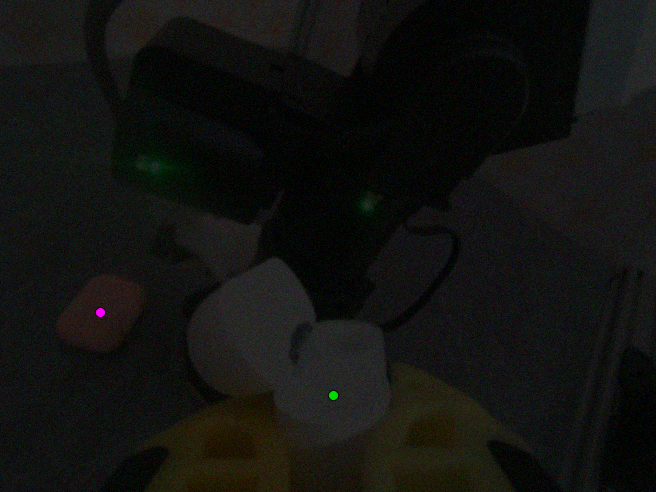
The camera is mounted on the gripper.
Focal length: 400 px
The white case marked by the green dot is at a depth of 2.8 inches.
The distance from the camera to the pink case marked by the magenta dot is 11.1 inches.
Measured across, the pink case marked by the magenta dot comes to 1.8 inches.
